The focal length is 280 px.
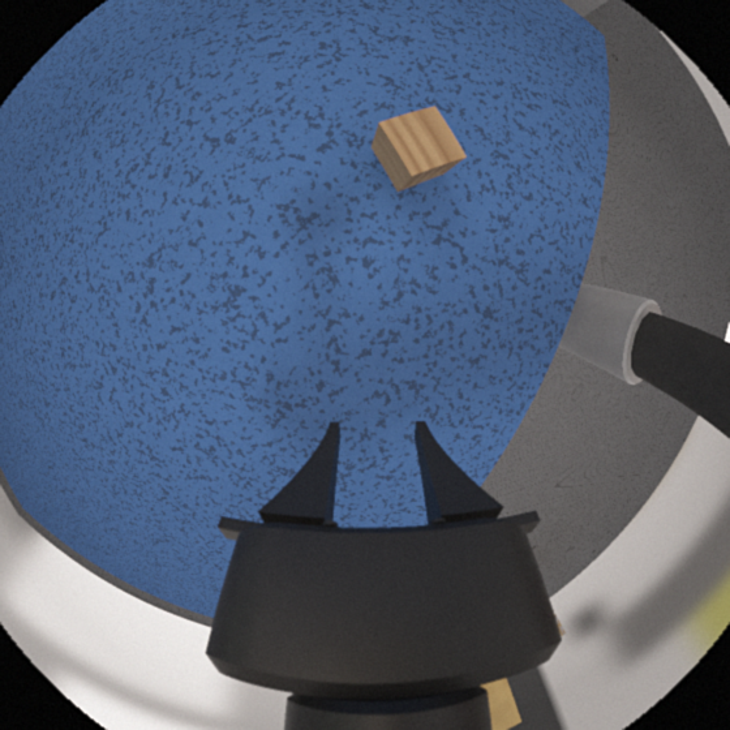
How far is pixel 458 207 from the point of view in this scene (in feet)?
0.477

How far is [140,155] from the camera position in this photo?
107 millimetres

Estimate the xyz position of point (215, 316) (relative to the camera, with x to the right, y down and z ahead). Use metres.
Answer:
(-0.094, -0.031, 0.156)

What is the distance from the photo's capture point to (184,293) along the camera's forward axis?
148 millimetres

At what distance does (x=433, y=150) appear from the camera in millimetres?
105

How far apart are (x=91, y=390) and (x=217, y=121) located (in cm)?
23.7

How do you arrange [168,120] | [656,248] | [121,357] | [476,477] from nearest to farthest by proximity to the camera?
[168,120]
[121,357]
[476,477]
[656,248]

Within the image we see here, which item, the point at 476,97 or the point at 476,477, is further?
the point at 476,477

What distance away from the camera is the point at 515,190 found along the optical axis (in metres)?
0.142

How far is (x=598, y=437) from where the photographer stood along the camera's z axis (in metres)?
1.270

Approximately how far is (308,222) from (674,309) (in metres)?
2.360

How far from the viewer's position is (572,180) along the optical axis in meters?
0.138

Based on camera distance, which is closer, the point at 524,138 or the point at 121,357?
the point at 524,138

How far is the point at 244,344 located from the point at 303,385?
0.046 m

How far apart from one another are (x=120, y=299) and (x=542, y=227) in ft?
1.006

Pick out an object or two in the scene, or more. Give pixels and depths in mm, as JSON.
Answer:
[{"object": "cube", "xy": [416, 147], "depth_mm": 104}]

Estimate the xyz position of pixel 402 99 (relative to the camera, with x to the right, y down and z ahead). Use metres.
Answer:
(0.023, -0.166, 0.116)

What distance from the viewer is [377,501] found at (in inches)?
8.74
